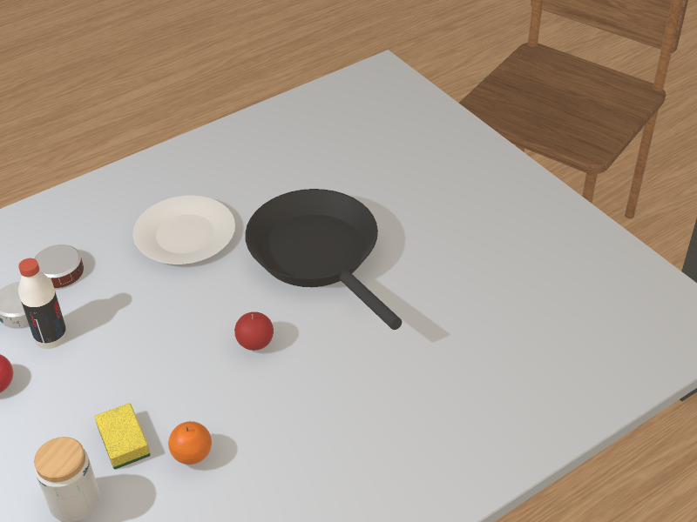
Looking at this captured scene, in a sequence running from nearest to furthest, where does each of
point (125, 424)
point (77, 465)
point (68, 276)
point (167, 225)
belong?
1. point (77, 465)
2. point (125, 424)
3. point (68, 276)
4. point (167, 225)

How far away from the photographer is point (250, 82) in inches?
146.41

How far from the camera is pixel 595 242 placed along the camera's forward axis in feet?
6.441

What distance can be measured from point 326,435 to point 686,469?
124.0 cm

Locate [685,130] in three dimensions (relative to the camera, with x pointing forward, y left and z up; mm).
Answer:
(3480, -1096, 424)

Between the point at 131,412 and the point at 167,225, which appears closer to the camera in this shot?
the point at 131,412

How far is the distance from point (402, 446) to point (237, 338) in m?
0.333

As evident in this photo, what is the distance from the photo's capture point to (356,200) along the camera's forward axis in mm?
1990

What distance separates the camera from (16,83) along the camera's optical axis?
374.0 centimetres

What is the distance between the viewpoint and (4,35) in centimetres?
396.2

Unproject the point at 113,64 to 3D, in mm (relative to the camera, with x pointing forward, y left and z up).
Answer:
(3810, 837, 700)

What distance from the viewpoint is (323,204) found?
2.018m

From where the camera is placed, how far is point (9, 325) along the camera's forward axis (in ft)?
6.003

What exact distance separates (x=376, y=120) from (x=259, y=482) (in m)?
0.914

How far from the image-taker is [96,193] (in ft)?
6.844

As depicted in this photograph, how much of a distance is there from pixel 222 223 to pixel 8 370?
491 millimetres

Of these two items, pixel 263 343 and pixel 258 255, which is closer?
pixel 263 343
